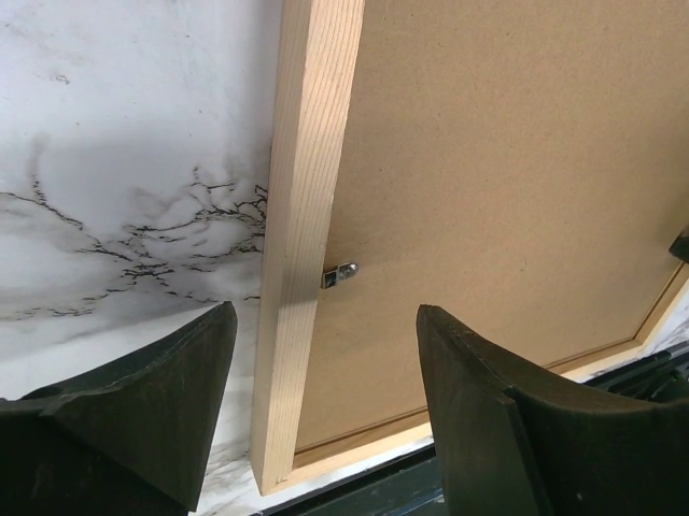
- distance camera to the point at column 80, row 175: 12 cm
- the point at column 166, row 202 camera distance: 13 cm
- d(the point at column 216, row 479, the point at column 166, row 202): 16 cm
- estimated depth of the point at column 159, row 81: 11 cm
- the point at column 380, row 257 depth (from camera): 18 cm
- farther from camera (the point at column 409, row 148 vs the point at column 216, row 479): The point at column 216, row 479
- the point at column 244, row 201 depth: 14 cm
